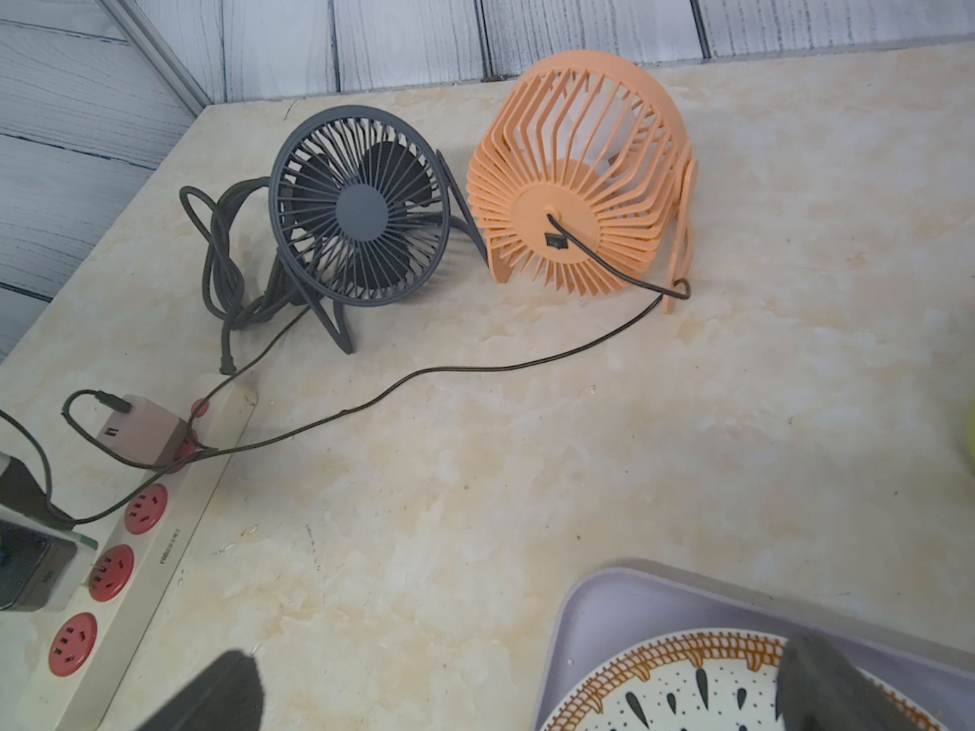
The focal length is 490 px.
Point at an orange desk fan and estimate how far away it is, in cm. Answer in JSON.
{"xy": [583, 155], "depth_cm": 29.2}
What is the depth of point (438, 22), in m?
0.520
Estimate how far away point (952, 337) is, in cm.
27.6
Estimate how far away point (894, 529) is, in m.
0.244
